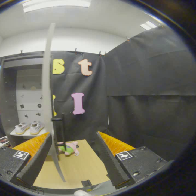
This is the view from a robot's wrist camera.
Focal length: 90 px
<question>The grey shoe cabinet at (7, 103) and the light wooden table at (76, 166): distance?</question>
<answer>approx. 79.3 cm</answer>
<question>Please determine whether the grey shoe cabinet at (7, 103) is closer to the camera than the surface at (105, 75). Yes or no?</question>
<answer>yes</answer>
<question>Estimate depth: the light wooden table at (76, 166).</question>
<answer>approx. 49.5 cm</answer>
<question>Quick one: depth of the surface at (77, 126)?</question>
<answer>approx. 113.0 cm</answer>
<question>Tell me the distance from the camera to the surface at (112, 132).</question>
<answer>approx. 123.4 cm</answer>
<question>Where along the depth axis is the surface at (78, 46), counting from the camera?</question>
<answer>approx. 113.1 cm</answer>
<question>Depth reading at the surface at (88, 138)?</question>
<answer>approx. 121.7 cm</answer>
